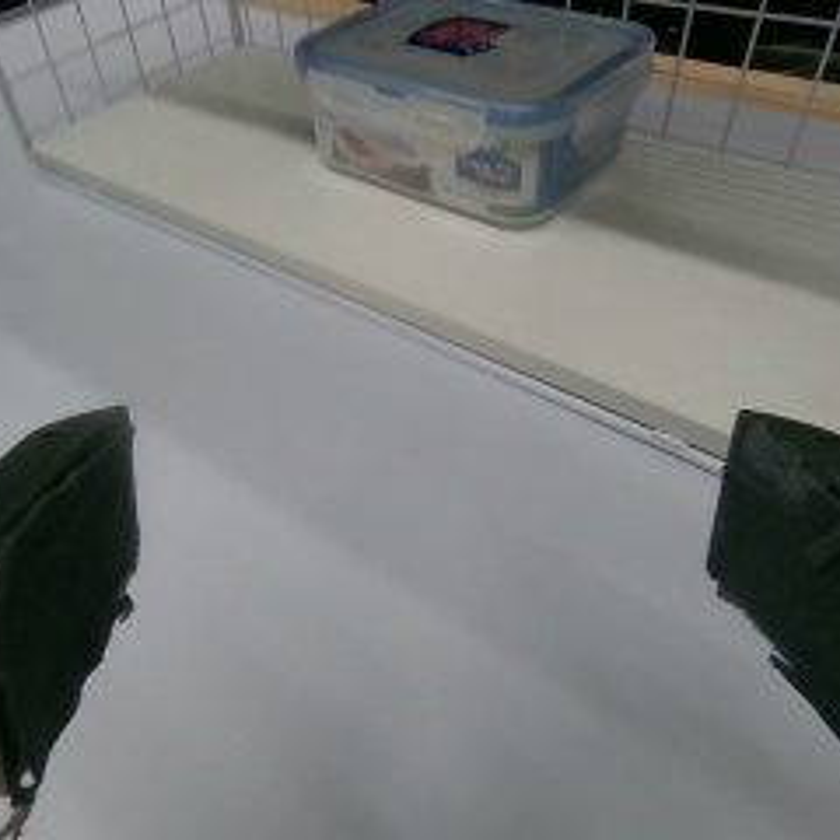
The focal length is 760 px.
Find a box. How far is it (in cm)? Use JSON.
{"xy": [477, 96], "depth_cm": 25.6}
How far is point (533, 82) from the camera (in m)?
0.26
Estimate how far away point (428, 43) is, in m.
0.29
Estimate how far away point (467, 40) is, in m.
0.29
